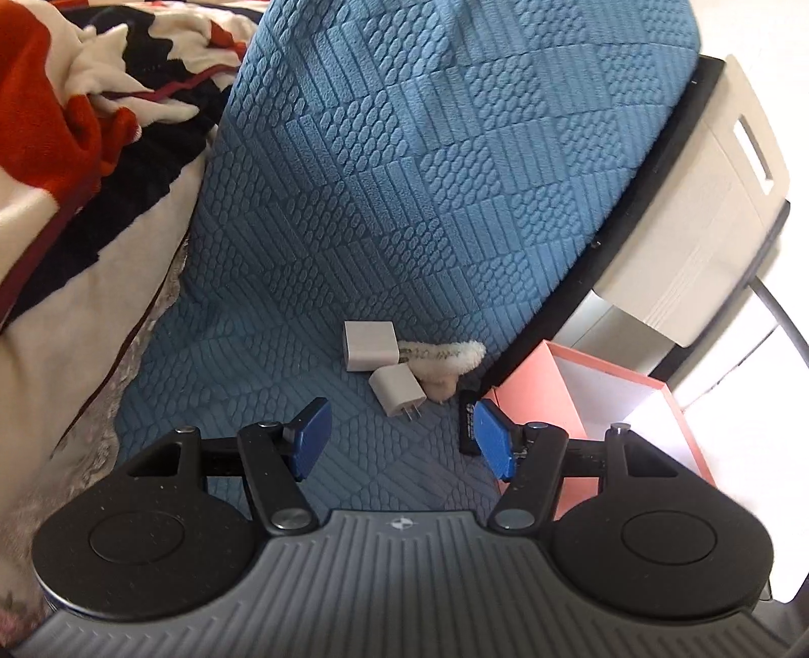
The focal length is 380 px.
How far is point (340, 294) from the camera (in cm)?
38.5
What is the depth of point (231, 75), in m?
0.34
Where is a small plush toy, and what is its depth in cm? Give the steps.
Pixel: (436, 366)
Endpoints: (441, 344), (441, 402)
Size in the image = 402 - 344 = 58 px
Physical size ≈ 6.5 cm
Distance from the camera = focal length × physical size / size in the image = 380 × 6.5 / 58 = 42.6 cm
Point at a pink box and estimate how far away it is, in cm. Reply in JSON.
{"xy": [563, 387], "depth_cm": 34.5}
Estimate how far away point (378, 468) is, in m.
0.33
